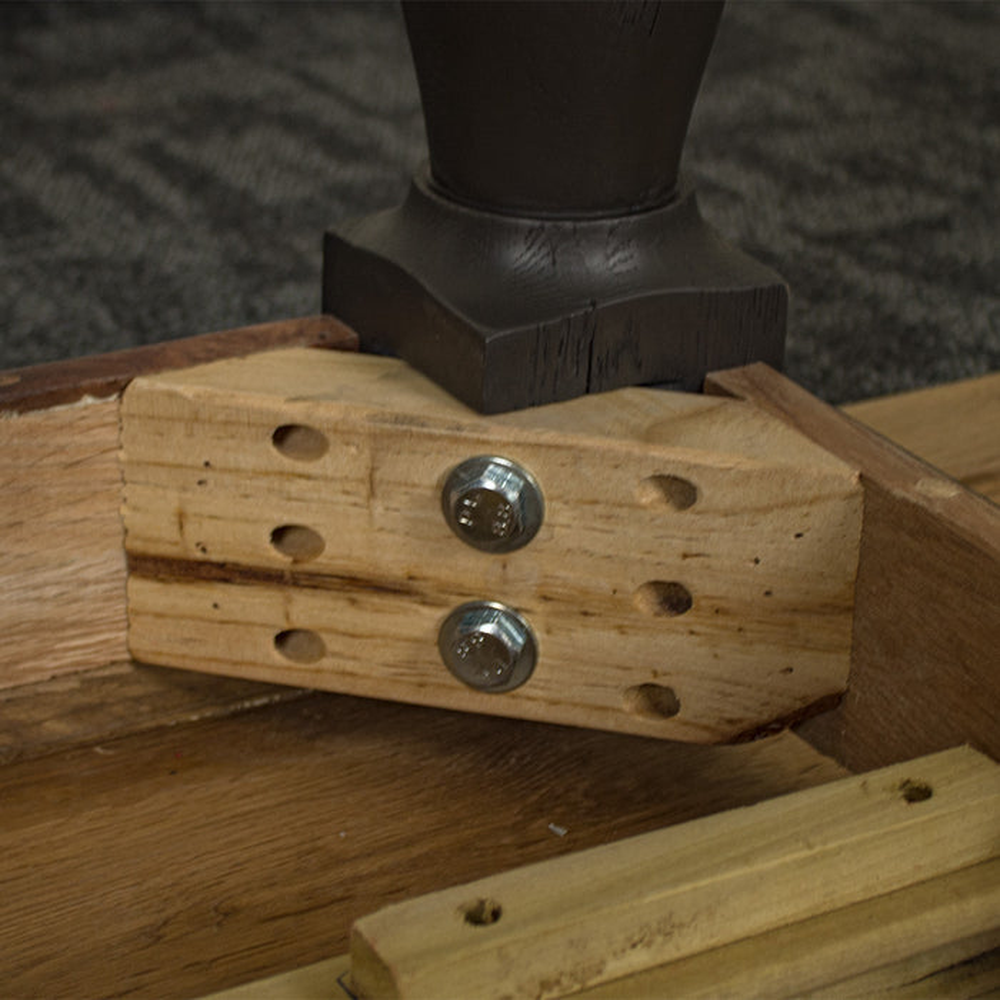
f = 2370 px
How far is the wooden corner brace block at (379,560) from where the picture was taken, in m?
Approximately 0.440m.

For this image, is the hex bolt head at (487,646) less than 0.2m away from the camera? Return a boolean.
False

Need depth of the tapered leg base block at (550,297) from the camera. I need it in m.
The tapered leg base block at (550,297) sits about 0.444m away.

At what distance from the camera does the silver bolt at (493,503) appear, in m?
It's about 0.422m away.

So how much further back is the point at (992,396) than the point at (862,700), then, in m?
The point at (992,396) sits 0.148m further back.

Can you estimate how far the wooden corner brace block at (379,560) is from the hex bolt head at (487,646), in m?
Somewhere around 0.026m.

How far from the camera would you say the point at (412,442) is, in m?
The point at (412,442) sits about 0.428m away.

